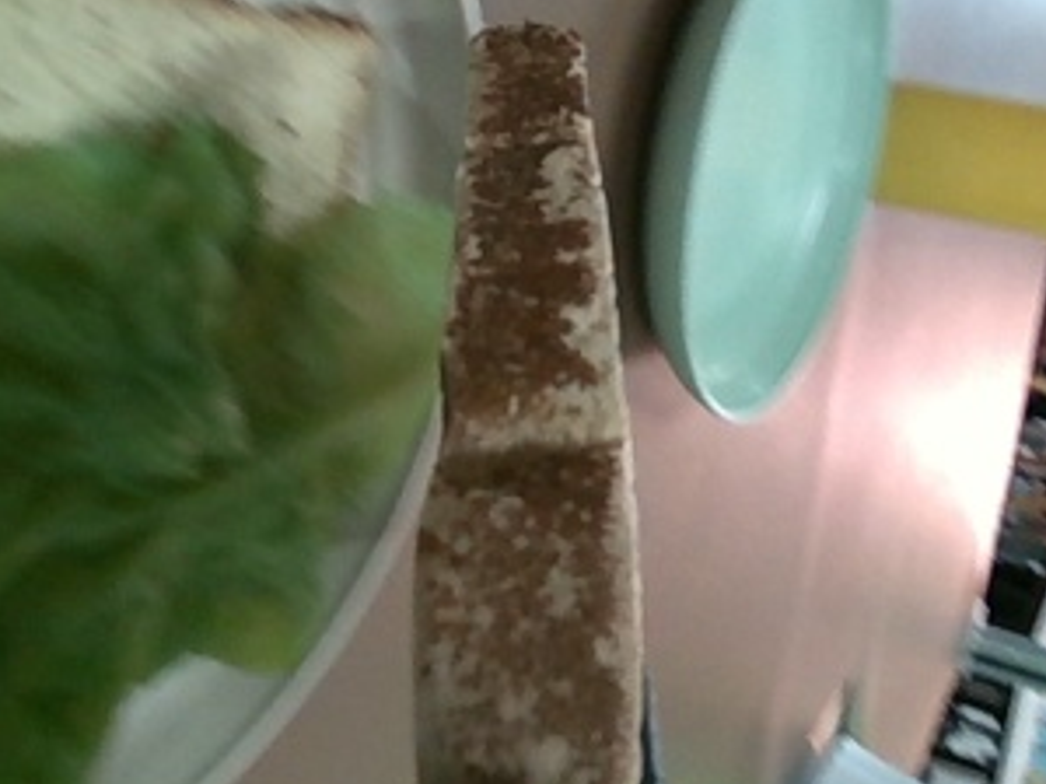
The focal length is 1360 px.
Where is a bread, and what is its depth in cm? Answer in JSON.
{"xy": [523, 617], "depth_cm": 12.2}
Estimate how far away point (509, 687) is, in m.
0.119
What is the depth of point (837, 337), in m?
0.704
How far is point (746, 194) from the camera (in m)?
0.524
